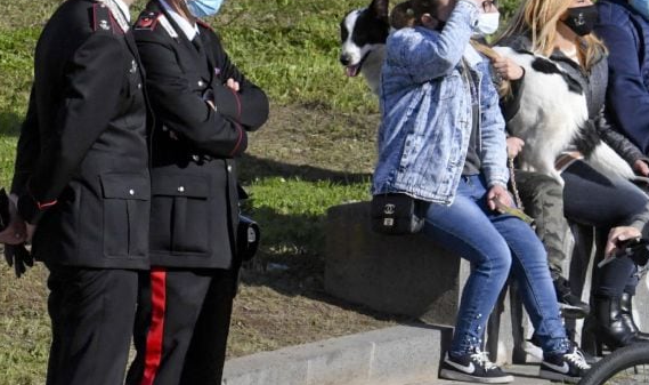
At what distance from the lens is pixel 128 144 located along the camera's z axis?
37.6ft

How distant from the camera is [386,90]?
1685cm

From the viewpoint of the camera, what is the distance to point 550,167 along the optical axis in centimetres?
1756

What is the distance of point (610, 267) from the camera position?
17.2 meters

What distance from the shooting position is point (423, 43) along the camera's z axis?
16.3m

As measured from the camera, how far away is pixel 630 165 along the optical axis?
17884 mm

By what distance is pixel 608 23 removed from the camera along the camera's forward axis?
18096 millimetres

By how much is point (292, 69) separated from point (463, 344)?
9948mm

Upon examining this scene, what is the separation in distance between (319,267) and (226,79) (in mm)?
6501

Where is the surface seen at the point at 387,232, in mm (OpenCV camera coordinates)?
(264, 168, 16826)

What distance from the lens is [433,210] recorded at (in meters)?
16.8

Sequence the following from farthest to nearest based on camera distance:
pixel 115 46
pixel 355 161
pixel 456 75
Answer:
pixel 355 161 → pixel 456 75 → pixel 115 46

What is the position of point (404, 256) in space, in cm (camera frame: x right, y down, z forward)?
(36, 29, 1790)

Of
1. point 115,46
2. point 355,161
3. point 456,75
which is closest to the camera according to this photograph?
point 115,46

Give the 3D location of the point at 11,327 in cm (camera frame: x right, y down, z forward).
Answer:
(-130, 56, 1659)

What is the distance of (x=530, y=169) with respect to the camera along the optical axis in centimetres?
1760

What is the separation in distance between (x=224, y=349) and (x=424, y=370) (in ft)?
15.0

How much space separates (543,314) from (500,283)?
30 cm

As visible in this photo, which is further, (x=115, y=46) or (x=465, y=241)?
(x=465, y=241)

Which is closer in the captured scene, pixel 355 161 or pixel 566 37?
pixel 566 37

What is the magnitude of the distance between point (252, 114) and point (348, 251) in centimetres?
593

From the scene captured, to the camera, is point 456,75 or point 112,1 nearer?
point 112,1

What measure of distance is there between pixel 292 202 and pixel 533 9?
3.61 m
